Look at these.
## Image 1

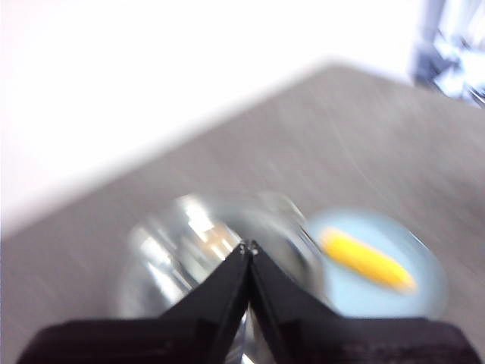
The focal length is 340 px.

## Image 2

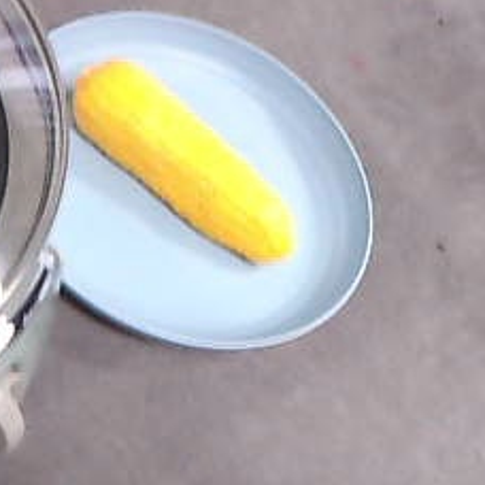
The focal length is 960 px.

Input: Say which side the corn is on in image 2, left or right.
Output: Left.
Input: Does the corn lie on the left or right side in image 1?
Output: Right.
